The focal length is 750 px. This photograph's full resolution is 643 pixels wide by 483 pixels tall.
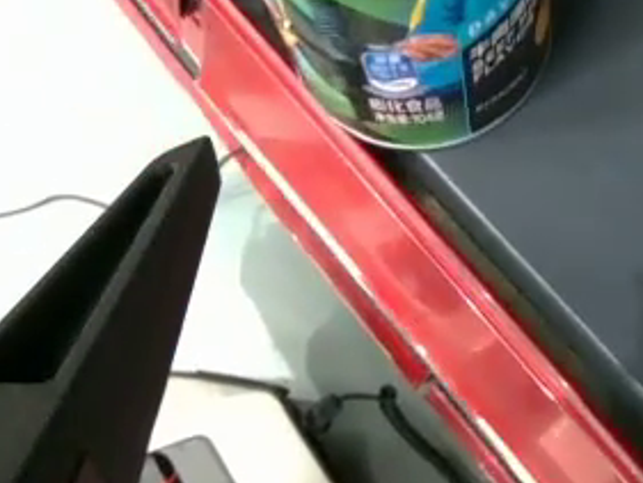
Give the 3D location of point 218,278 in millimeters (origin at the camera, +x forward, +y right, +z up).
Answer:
(1168, -147, -54)

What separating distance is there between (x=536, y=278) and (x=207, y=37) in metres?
0.126

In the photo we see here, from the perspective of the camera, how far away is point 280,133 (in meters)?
0.218

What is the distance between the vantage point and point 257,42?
0.207m

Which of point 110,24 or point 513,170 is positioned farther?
point 110,24

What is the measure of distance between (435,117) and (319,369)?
938mm

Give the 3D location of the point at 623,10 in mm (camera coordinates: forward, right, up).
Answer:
(181, 77, 59)

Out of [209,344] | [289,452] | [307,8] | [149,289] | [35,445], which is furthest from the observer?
[209,344]

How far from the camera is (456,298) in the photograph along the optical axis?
176 millimetres

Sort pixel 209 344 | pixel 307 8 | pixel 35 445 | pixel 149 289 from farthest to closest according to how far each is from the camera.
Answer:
1. pixel 209 344
2. pixel 307 8
3. pixel 149 289
4. pixel 35 445

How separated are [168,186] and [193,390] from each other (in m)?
0.890

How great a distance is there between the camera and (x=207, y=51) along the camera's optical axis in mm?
235

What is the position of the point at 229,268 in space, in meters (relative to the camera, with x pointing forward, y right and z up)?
(1.164, -0.130, -0.040)

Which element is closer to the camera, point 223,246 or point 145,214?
point 145,214

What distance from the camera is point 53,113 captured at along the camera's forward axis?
1.370 m

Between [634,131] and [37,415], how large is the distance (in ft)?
0.463

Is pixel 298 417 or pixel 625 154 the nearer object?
pixel 625 154

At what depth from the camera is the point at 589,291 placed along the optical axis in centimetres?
16.1

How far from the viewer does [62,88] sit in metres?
1.376

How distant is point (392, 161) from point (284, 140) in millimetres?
39

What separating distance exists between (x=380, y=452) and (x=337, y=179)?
0.886 m

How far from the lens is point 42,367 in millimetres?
92

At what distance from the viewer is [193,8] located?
0.230 metres
